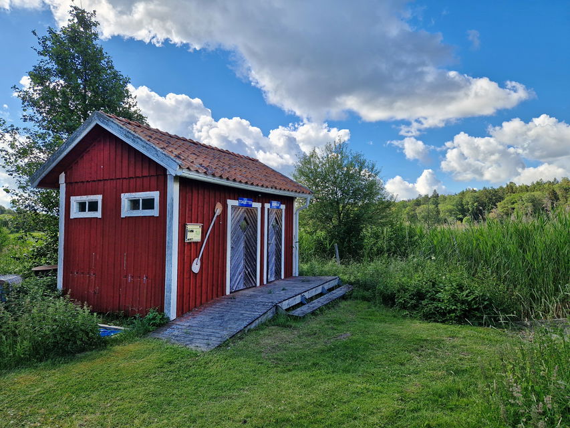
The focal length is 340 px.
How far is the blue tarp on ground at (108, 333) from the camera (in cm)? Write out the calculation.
Edge pixels: (98, 329), (121, 331)
Physical span ≈ 38.7 cm
Span in the image = √((121 - 98)² + (331 - 329)²) = 23 px
Depth = focal length × physical span / span in the image = 340 × 38.7 / 23 = 572.1 cm
